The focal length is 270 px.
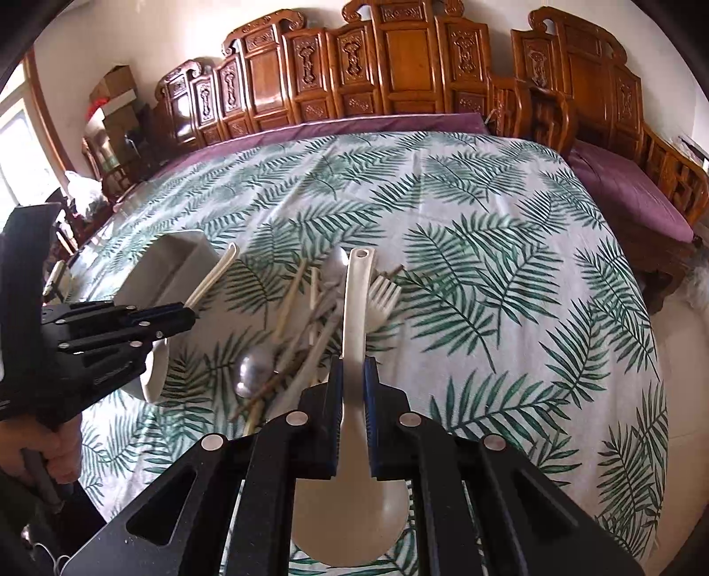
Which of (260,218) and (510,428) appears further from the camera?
(260,218)

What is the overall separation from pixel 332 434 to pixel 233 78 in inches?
66.04

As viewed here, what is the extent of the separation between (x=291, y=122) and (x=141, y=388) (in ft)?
4.404

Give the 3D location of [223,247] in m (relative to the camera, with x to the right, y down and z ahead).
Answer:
(-0.182, -0.072, 0.348)

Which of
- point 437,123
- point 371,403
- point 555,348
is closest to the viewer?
point 371,403

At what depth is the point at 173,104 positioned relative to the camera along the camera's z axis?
115.9cm

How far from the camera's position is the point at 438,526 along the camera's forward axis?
40 millimetres

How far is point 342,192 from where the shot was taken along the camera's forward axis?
1.236 ft

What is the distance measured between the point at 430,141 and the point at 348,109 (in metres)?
0.801

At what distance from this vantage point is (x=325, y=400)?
93 mm

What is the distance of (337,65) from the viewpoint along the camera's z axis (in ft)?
2.890

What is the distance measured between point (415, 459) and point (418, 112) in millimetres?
1240

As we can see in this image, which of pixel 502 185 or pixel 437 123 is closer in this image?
pixel 502 185

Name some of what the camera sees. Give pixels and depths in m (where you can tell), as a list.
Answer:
- carved wooden bench [399,67]: 0.823 m
- rice paddle [355,319]

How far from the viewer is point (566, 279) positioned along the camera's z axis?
0.222 meters

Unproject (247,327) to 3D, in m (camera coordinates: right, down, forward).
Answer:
(-0.104, 0.028, 0.255)

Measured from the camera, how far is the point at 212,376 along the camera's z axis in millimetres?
226

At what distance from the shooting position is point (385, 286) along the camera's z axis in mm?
231
